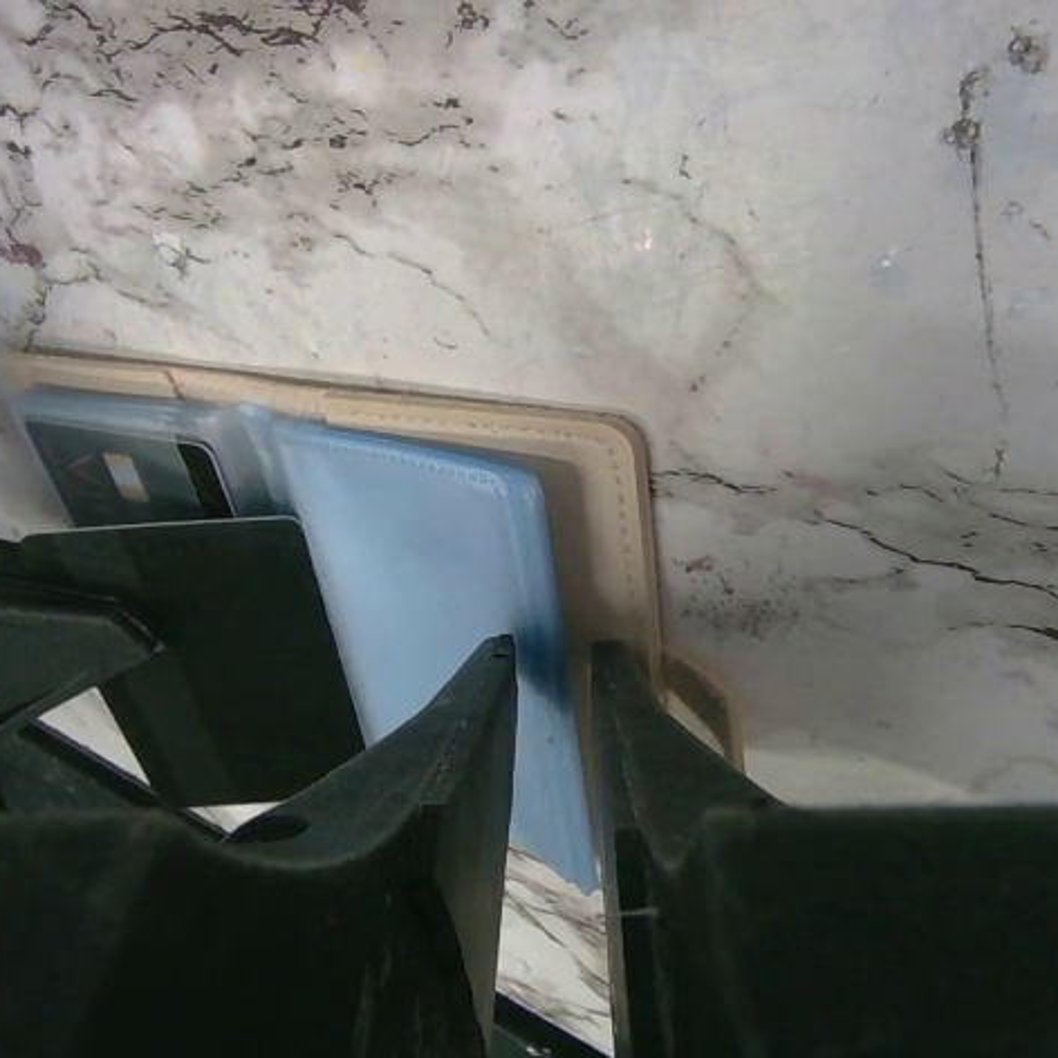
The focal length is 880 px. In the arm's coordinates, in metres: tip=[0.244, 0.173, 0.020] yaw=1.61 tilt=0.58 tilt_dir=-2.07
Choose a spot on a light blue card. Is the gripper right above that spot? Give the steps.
Light blue card: at (413, 561)
Where the gripper would land: (553, 659)
Offset right in the image ≈ -0.029 m
Offset up in the image ≈ 0.011 m
Image right, in the arm's axes = (cos(yaw), sin(yaw)) = (cos(1.61), sin(1.61)) = (-0.039, 0.999)
Image up, in the arm's axes = (-sin(yaw), cos(yaw)) = (-0.999, -0.039)
Move = offset right * image right + offset up * image up = -0.029 * (-0.039, 0.999) + 0.011 * (-0.999, -0.039) = (-0.010, -0.029) m
Target = tip + move = (0.244, 0.173) + (-0.010, -0.029) = (0.234, 0.144) m
Length of the move = sqrt((-0.010)^2 + (-0.029)^2) = 0.031 m
Lined up (within 0.02 m)? 0.031 >= 0.02, so no
